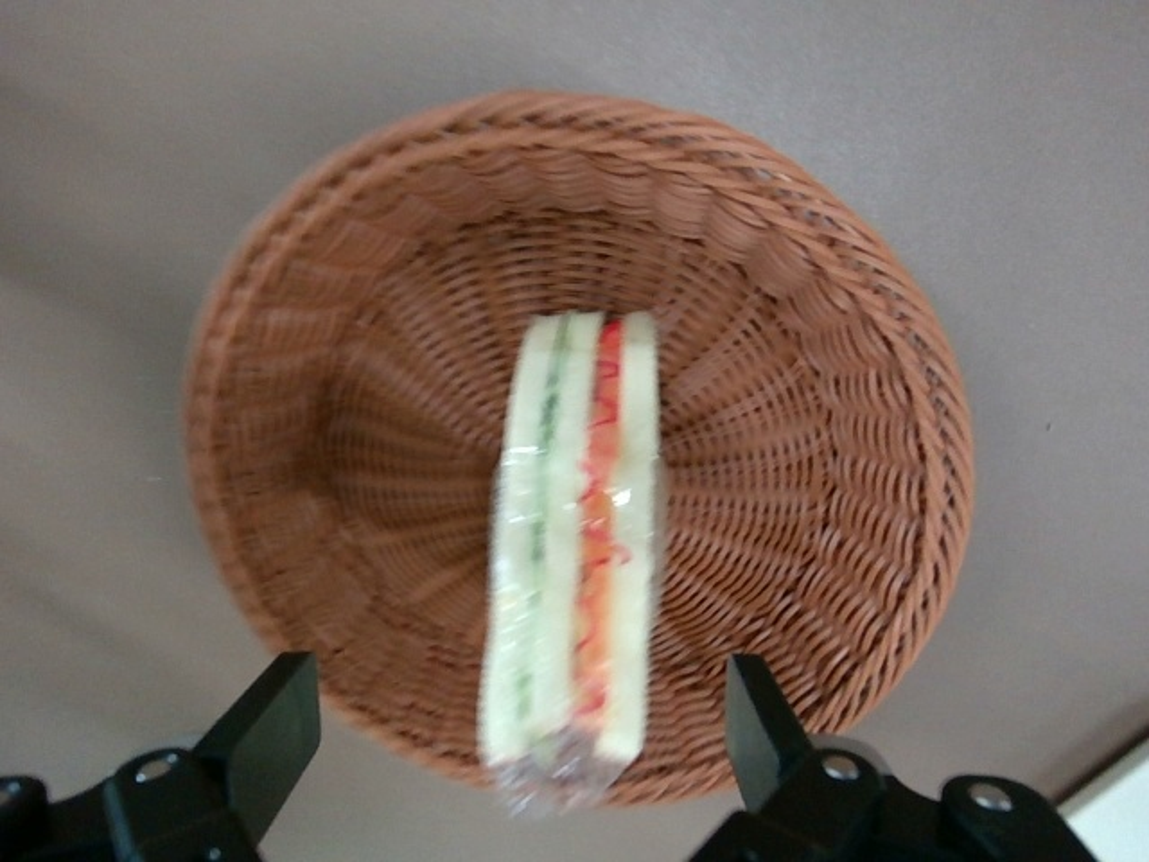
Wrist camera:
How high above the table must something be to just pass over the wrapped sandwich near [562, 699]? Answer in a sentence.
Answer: It reaches 132 millimeters.
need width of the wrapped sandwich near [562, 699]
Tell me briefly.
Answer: 51 millimeters wide.
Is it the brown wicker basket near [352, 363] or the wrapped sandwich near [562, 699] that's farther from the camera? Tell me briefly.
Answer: The brown wicker basket.
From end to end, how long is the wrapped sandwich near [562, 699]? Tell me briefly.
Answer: Best guess, 161 millimeters.
